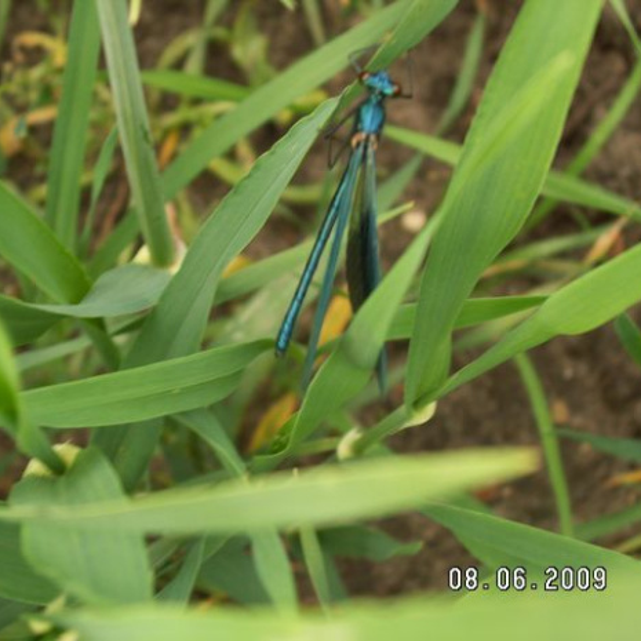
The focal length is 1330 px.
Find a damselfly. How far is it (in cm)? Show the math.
Position in the image: (339, 217)
Edges: (303, 385), (381, 73)
Apparent size = sqrt((381 - 303)**2 + (385 - 73)**2) = 322 px
Real size ~ 5.0 cm
Depth = focal length * real size / apparent size = 1330 * 5.0 / 322 = 20.7 cm
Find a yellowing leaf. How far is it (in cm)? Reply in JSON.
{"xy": [640, 477], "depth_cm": 29.5}
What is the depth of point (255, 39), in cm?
33.2
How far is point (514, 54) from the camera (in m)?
0.166
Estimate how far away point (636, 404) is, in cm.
30.8
